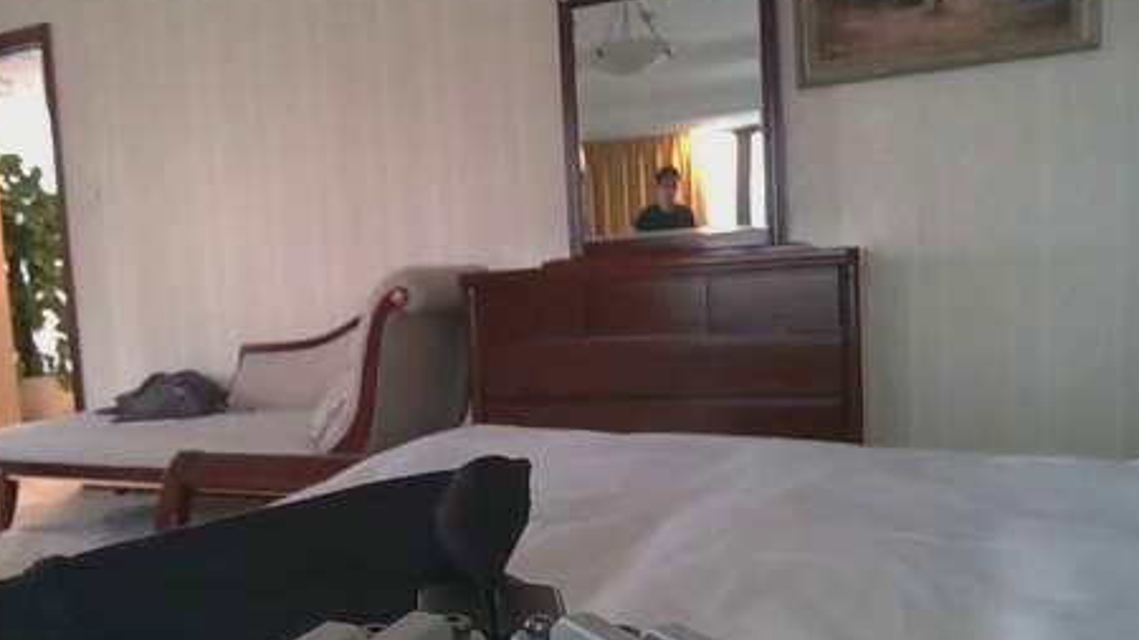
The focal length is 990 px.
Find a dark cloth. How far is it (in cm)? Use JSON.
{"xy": [175, 393], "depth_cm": 386.5}
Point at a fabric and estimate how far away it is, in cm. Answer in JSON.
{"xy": [1046, 618], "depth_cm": 62.8}
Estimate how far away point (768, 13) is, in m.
3.05
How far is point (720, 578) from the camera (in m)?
0.76
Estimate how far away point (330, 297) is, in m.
3.89
